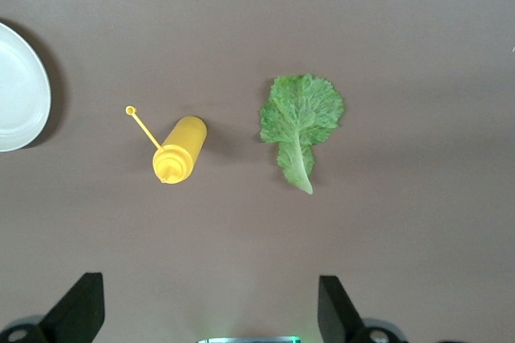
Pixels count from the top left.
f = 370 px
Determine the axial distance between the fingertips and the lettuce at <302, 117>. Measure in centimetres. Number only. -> 36.5
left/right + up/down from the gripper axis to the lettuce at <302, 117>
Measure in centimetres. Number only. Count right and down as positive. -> (+10.4, -6.5)
